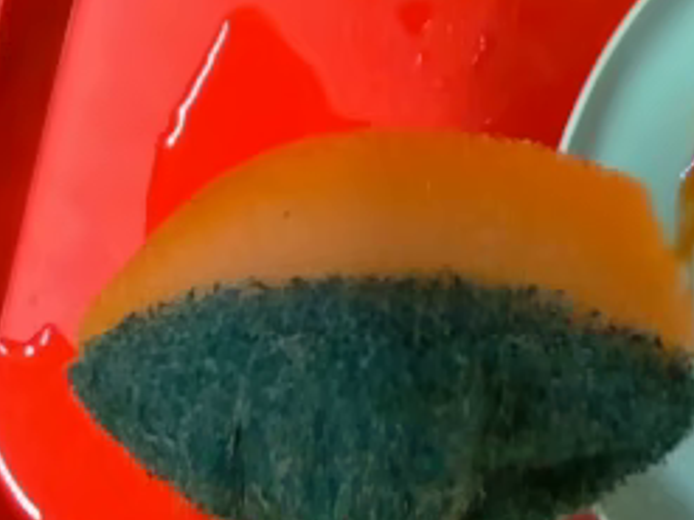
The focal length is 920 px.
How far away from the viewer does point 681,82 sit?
20.0 cm

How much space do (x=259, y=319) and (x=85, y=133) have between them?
13.2 centimetres

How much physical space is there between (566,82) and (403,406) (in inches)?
5.69

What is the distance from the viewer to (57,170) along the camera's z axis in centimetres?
19.1

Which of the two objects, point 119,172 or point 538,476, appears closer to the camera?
point 538,476

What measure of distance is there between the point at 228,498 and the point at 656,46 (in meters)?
0.159

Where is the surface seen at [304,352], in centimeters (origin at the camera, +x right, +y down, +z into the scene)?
(-0.3, 0.7, 7.1)

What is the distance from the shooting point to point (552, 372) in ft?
0.238

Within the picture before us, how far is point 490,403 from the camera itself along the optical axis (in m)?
0.073

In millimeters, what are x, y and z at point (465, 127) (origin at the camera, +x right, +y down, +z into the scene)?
(26, -29, 198)

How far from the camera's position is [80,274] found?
0.196 m

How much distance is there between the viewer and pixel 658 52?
0.198 meters

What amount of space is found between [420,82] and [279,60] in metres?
0.030

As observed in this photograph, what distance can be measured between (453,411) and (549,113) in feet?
0.461

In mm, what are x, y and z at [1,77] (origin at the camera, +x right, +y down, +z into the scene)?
(-66, -35, 175)

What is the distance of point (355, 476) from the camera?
2.77 inches

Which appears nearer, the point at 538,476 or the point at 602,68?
the point at 538,476

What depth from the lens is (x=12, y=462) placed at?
0.204 metres

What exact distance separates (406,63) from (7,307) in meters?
0.099

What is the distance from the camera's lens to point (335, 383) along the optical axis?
70 millimetres
